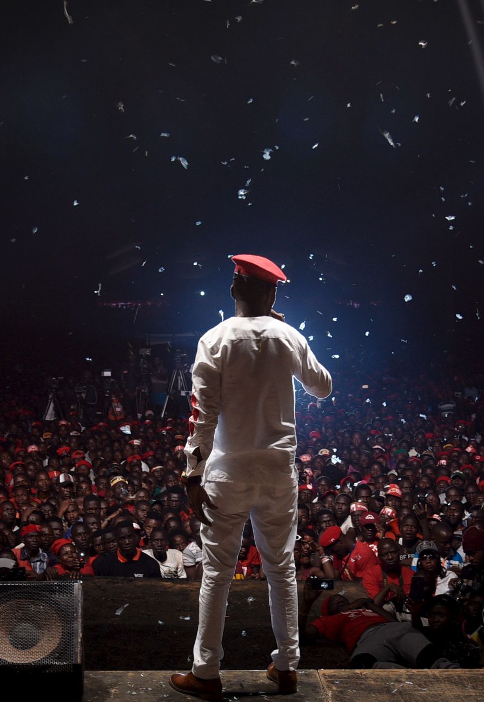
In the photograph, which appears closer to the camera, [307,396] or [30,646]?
[30,646]

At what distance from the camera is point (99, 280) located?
88.8 feet

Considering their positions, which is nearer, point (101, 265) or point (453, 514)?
point (453, 514)

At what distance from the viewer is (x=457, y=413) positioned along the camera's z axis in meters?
12.6

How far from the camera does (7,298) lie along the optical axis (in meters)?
24.0

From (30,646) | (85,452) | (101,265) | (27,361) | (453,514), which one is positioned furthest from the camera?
(101,265)

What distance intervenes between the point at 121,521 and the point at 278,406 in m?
3.43

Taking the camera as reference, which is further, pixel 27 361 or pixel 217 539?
pixel 27 361

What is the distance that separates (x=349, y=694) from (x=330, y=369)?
14.3 meters

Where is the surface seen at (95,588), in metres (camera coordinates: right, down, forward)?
(-0.99, 1.60, 4.52)

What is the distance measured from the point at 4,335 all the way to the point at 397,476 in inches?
637

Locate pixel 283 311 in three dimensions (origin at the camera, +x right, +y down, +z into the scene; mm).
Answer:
(1306, -1270, 21266)

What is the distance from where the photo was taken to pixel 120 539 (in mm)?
5399

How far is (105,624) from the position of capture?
3962mm

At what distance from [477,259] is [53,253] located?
15.9 meters

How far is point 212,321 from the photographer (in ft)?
74.0

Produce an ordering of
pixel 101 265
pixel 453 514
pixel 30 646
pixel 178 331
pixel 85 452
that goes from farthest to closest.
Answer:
pixel 101 265 → pixel 178 331 → pixel 85 452 → pixel 453 514 → pixel 30 646

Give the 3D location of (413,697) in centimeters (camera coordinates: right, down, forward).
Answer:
(61, 123, 236)

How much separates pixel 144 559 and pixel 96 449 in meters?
3.98

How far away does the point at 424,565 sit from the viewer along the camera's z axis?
16.4 ft

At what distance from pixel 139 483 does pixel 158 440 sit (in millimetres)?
2273

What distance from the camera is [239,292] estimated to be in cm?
254

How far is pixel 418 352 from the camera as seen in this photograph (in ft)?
64.1
